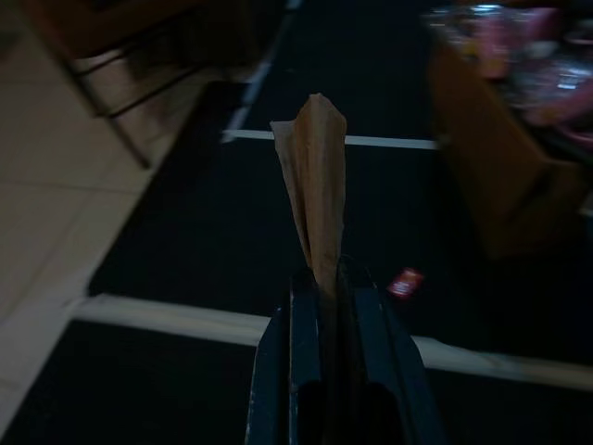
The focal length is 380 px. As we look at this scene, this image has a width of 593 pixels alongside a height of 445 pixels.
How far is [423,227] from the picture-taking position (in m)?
0.93

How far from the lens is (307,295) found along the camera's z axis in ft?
0.29

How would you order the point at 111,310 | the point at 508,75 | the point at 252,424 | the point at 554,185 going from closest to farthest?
the point at 252,424
the point at 554,185
the point at 508,75
the point at 111,310

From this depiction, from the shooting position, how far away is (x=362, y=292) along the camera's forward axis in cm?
8.3

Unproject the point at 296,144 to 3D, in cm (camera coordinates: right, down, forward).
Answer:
(0.0, -2.3, 12.2)

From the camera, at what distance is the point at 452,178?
0.99 metres

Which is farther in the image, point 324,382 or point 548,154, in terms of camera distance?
point 548,154

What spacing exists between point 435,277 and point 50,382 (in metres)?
0.89

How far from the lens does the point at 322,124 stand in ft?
0.37

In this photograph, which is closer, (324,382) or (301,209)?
(324,382)

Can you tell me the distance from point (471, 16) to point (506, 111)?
10.52 inches

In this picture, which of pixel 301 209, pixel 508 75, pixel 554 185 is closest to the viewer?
pixel 301 209

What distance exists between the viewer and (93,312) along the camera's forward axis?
3.054ft

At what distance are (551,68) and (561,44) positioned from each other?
11.2 cm

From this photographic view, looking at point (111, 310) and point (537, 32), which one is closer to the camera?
point (537, 32)

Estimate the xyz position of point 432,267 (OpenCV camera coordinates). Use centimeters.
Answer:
(31.4, 11.8, 86.8)

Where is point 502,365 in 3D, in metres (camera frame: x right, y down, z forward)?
(0.405, 0.292, 0.736)

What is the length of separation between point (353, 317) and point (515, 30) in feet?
2.93

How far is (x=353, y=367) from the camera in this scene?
0.07 metres

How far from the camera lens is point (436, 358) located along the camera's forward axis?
750 mm

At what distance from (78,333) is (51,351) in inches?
2.61

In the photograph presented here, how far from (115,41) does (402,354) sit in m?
1.08

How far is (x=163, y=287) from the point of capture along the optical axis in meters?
0.94
